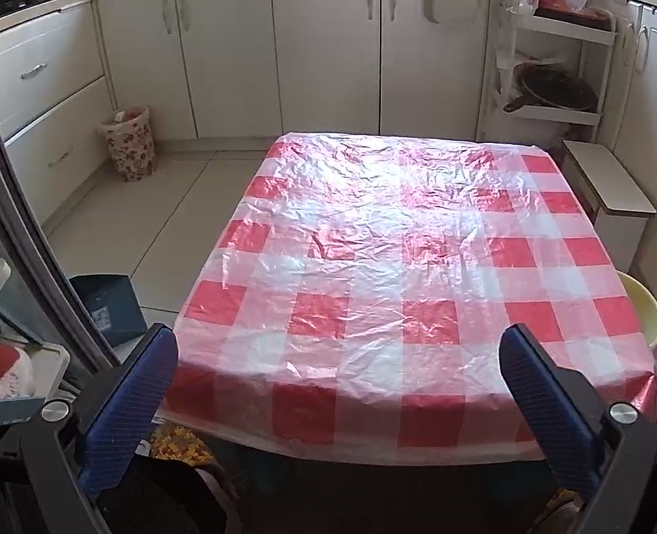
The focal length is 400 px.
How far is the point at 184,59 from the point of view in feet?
4.219

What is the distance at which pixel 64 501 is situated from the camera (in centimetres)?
4.8

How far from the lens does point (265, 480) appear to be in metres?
0.598

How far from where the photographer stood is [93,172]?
1.379 metres

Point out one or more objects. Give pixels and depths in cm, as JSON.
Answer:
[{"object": "table", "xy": [404, 248], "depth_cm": 46.9}]

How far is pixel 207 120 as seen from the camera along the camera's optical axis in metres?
1.464

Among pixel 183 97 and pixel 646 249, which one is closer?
pixel 646 249

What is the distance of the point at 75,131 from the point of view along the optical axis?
1214 mm

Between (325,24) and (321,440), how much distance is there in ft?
4.156

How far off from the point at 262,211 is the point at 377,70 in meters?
0.970

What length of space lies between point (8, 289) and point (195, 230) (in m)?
0.776

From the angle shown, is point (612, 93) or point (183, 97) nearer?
point (612, 93)

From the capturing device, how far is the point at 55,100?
108.1cm

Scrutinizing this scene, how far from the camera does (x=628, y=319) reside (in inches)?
13.72

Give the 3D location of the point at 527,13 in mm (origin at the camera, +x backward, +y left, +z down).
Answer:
(-849, -561, -688)

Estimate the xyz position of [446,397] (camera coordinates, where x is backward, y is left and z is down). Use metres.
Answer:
(-0.321, -0.099, 0.114)

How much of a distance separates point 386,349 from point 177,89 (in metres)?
1.418
